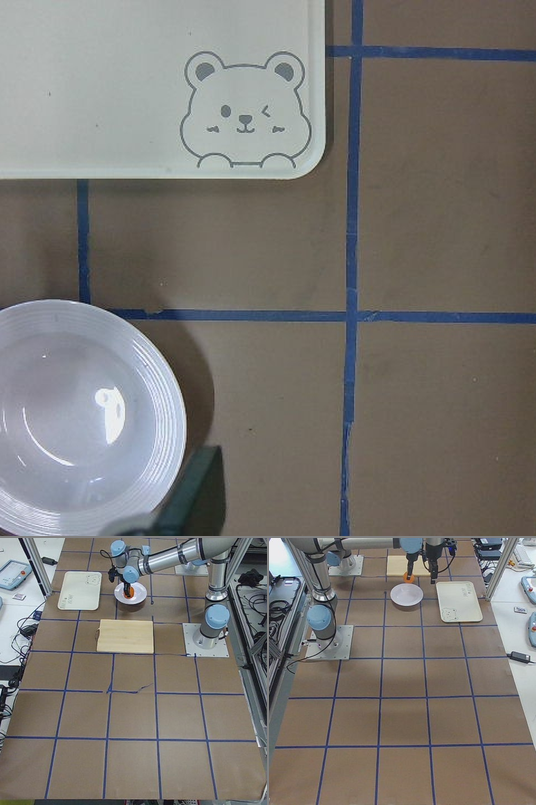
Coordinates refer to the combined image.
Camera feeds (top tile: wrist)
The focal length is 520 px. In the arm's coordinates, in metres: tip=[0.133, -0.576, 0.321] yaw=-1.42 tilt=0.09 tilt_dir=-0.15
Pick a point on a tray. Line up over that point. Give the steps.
Tray: at (114, 101)
Spot straight below the gripper: (345, 319)
Error right in the picture ≈ -0.200 m
Error up in the picture ≈ 0.201 m
Picture right, in the arm's axes = (cos(yaw), sin(yaw)) = (cos(-1.42), sin(-1.42)) = (0.150, -0.989)
Picture up, in the arm's axes = (-sin(yaw), cos(yaw)) = (0.989, 0.150)
Move = error right × picture right + error up × picture up = -0.200 × (0.150, -0.989) + 0.201 × (0.989, 0.150) = (0.169, 0.228) m
Goal = tip + move = (0.133, -0.576) + (0.169, 0.228) = (0.302, -0.348) m
Distance to move = √(0.169² + 0.228²) = 0.284 m
Lined up to begin with (within 0.02 m)? 0.284 ≥ 0.02, so no
